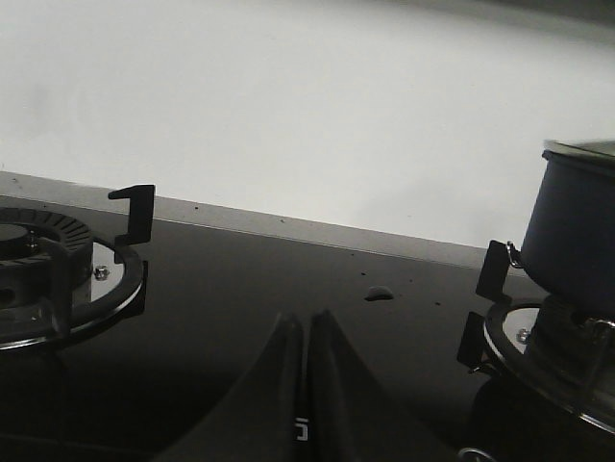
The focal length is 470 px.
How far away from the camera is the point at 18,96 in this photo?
21.05 inches

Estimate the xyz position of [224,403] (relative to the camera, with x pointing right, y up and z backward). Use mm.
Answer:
(-13, -30, -74)

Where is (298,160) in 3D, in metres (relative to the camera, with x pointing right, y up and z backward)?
(-0.012, 0.061, -0.561)

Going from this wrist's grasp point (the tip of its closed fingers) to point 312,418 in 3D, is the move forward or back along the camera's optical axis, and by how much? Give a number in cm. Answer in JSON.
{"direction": "back", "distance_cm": 2.0}

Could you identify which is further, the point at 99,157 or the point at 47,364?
the point at 99,157

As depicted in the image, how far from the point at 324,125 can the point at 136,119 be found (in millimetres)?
214

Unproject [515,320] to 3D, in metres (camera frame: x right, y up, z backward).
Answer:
(0.163, -0.086, -0.376)

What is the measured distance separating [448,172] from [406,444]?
534mm

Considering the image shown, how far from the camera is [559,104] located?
0.55 meters

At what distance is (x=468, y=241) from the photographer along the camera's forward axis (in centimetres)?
59.6

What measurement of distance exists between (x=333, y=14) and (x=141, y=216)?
0.30 meters

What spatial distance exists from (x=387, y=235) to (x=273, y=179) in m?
0.16

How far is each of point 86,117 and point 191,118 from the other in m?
0.12

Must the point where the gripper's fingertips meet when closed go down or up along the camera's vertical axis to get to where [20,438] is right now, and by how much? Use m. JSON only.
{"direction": "down", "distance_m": 0.065}

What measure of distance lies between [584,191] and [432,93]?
28.7 cm

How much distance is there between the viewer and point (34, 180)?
55.0 centimetres

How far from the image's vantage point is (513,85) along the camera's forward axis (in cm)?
54.1

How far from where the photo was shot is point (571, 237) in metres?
0.29

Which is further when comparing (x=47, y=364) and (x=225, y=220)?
(x=225, y=220)

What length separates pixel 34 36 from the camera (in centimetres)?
51.5

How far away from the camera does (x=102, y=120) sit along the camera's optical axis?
0.54 metres

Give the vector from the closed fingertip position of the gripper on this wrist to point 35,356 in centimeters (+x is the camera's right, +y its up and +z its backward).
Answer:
(-14.9, -4.6, -14.5)

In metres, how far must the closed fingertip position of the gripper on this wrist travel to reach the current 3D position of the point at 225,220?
0.42

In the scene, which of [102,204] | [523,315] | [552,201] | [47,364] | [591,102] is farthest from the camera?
[591,102]

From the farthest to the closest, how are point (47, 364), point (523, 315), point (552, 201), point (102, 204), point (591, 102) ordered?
1. point (591, 102)
2. point (102, 204)
3. point (523, 315)
4. point (552, 201)
5. point (47, 364)

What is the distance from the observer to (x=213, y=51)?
1.712 ft
